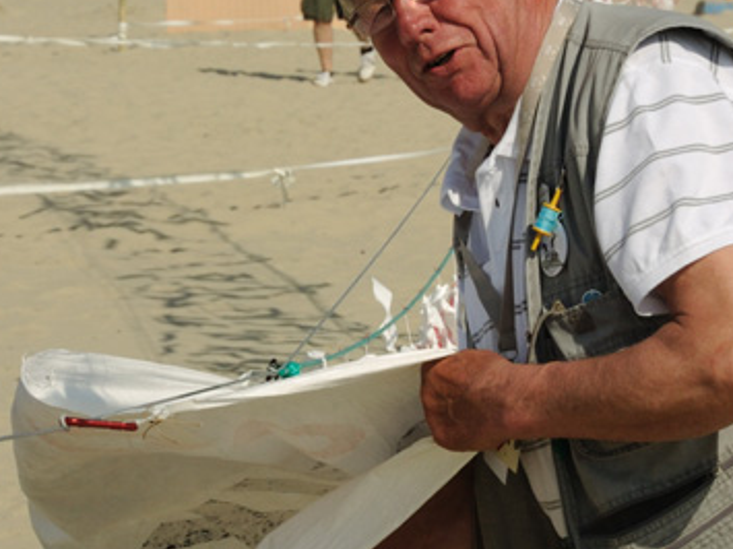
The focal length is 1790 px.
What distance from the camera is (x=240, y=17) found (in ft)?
59.8

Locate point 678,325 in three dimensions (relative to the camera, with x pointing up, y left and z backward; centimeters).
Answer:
(-5, -30, -177)

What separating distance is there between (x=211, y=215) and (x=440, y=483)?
7739mm

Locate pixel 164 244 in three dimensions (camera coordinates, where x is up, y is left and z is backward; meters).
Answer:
(0.15, 1.03, -9.07)

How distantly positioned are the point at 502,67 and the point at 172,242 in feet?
23.6

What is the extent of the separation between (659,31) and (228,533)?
3.42ft

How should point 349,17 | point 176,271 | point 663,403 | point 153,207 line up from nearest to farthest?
point 663,403 < point 349,17 < point 176,271 < point 153,207

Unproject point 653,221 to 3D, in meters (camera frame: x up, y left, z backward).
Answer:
(0.05, -0.28, -1.79)

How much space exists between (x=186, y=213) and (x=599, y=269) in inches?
318

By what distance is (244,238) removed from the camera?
9271 mm

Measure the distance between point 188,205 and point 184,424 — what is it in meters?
7.84

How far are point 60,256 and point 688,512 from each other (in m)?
7.16

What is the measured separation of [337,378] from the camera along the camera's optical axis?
2.16 m

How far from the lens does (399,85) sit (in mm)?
13436

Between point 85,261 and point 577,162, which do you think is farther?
point 85,261

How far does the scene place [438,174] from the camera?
9.62 metres

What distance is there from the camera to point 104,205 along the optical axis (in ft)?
32.9

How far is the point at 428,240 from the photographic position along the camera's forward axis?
915 centimetres

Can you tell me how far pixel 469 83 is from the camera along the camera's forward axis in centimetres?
202

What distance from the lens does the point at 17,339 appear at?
23.7ft

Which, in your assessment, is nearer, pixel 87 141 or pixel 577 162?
pixel 577 162

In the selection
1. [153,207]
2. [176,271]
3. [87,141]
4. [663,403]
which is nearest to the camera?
[663,403]
